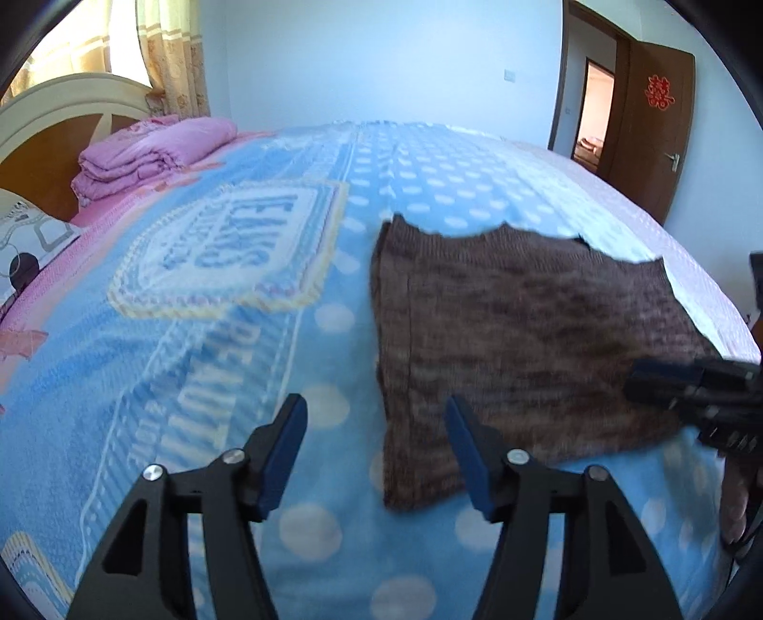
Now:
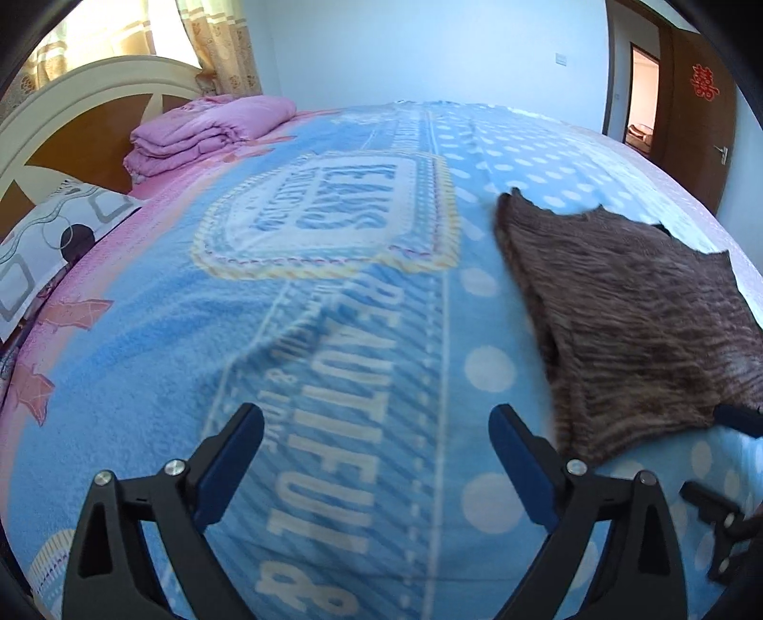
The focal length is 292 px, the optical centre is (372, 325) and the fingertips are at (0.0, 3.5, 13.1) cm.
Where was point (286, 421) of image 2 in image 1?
[156, 444]
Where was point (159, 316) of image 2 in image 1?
[79, 351]
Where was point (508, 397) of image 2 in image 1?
[337, 433]
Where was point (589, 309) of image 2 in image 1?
[446, 339]
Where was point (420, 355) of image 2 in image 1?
[260, 392]
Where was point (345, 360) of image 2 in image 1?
[202, 395]
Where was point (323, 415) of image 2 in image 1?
[180, 441]
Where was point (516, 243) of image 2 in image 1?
[382, 274]
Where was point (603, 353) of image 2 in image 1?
[454, 386]
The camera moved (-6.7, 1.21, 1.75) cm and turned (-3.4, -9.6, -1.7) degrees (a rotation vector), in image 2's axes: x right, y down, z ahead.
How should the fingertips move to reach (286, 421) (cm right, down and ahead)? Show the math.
In image 1: (156, 444)
Lens distortion: too large to triangulate
Estimated depth ≈ 13.8 cm
Right of the camera ≈ -4.4 cm
Down from the camera ≈ 4.9 cm
Offset = (right, down, depth) − fingertips = (-4.4, 4.9, 13.8) − (0.0, 3.5, 13.1) = (-4.4, 1.4, 0.7) cm
Between the fingers? maybe
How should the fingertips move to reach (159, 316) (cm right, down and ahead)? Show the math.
In image 1: (79, 351)
Lens distortion: too large to triangulate
Estimated depth ≈ 19.4 cm
Right of the camera ≈ -17.5 cm
Down from the camera ≈ -0.7 cm
Offset = (right, down, depth) − fingertips = (-17.5, -0.7, 19.4) − (0.0, 3.5, 13.1) = (-17.5, -4.2, 6.3) cm
Between the fingers? no
